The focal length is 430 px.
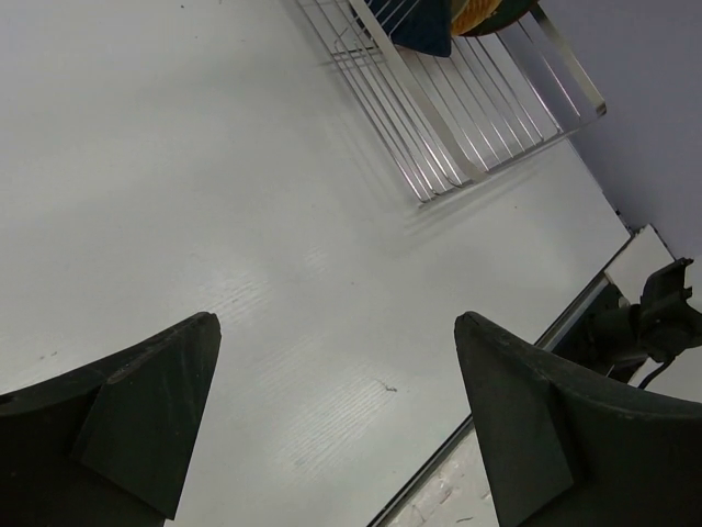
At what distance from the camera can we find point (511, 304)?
50.8cm

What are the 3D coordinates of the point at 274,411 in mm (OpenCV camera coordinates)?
(-63, 112, 341)

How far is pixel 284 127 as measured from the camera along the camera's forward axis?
0.437 meters

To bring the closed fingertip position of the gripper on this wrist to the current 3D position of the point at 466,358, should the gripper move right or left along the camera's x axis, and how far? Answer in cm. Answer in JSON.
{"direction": "right", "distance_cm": 4.1}

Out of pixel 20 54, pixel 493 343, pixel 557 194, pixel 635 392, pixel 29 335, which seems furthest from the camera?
pixel 557 194

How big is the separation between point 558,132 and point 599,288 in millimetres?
266

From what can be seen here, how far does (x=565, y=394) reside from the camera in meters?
0.074

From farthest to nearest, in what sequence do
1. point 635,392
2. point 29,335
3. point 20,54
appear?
point 20,54, point 29,335, point 635,392

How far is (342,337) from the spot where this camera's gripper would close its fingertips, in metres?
0.246

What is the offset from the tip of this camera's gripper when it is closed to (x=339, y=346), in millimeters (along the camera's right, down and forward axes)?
(-7, 52, 237)

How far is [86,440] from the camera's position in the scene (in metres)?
0.075

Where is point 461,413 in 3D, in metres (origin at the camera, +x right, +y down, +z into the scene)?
(0.106, 0.142, 0.424)

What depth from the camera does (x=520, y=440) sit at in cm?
9.3

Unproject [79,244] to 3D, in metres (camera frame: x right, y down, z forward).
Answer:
(-0.203, -0.019, 0.314)

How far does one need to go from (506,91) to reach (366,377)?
0.509 m

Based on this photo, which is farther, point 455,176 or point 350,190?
point 455,176

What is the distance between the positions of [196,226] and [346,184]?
16.2cm

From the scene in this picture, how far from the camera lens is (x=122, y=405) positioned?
8.7cm

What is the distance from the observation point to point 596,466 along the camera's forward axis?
0.064 meters

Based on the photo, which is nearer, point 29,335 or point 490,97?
point 29,335

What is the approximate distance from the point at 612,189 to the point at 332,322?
2.005ft

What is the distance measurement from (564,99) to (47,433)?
841mm

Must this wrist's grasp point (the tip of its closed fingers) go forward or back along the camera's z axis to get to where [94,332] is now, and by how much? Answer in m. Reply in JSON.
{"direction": "forward", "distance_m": 0.151}

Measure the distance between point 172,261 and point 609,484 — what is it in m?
0.336

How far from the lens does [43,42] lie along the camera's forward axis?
351 mm

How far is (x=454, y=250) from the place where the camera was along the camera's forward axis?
493 mm

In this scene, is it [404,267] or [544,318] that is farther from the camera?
[544,318]
